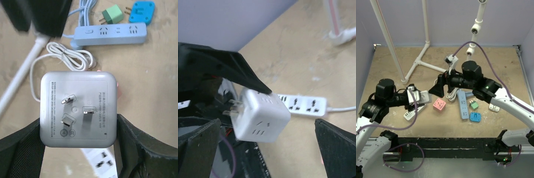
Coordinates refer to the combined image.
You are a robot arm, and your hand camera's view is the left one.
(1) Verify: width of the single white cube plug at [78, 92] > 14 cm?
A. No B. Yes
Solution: A
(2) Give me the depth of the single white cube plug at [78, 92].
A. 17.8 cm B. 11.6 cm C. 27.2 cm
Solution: B
